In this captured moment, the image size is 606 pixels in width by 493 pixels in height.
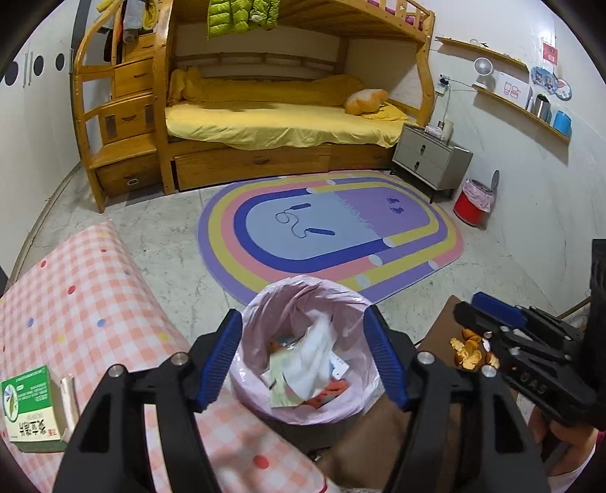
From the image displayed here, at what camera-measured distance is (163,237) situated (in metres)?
0.86

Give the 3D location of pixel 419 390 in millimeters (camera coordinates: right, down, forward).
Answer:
(40, 46, 63)

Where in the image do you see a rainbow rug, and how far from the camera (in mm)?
(330, 231), 1024 mm

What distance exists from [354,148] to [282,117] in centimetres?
53.1

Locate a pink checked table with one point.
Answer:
(87,303)

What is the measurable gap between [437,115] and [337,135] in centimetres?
99.9

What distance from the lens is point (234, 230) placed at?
0.95 meters

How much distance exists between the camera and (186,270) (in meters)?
0.77

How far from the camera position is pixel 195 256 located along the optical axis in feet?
2.67

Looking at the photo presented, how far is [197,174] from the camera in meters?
1.09

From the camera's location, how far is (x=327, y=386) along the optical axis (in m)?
0.39

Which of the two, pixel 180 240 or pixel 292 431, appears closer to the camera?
pixel 292 431

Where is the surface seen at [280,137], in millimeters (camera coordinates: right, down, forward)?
(-114, -634, 1132)

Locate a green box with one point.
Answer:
[28,406]

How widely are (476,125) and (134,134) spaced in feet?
7.65

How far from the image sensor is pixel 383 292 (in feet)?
2.68

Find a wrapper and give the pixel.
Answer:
(303, 364)

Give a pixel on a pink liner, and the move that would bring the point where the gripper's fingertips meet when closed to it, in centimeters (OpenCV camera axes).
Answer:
(261, 303), offset (-7.3, 5.1, 28.4)

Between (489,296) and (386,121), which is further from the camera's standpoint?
(386,121)

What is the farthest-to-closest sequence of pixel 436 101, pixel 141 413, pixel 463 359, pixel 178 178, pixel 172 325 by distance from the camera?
pixel 436 101 → pixel 178 178 → pixel 463 359 → pixel 172 325 → pixel 141 413

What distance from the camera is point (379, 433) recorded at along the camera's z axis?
24.5 cm

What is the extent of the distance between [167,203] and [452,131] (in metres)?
2.02
